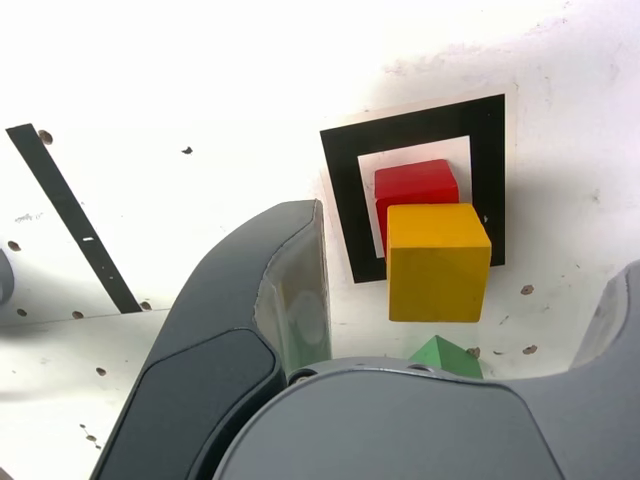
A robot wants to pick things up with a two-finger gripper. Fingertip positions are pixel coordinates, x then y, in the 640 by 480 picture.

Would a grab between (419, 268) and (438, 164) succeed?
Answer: No

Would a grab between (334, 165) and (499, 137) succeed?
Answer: No

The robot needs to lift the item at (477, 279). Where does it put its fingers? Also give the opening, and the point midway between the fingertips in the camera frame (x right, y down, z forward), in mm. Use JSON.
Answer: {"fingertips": [[362, 247], [497, 240]], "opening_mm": 63, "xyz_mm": [54, 2, 188]}

